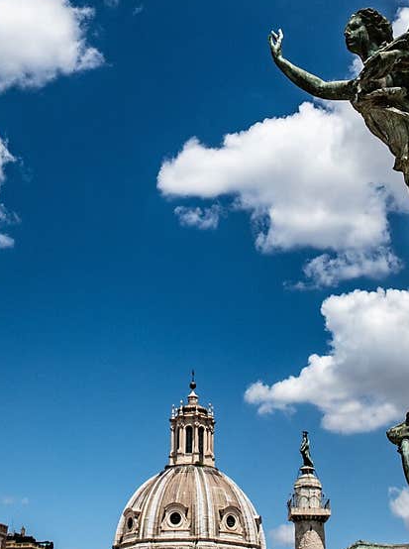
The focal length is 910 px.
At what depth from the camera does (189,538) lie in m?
76.1

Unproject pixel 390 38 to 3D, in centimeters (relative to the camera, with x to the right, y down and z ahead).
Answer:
(221, -282, 1113)

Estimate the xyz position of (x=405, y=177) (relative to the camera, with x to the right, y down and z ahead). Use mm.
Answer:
(2263, -1089, 10535)

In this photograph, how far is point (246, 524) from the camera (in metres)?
79.6

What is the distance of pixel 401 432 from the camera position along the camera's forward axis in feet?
31.9

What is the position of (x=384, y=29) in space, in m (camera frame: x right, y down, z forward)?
(2.13, -2.91, 11.09)

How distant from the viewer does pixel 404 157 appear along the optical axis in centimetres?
1036

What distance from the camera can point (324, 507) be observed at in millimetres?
74599

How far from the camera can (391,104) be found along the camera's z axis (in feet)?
34.3

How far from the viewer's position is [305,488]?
75.6m

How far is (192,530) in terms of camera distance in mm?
76864

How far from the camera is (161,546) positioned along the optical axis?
75.2 meters
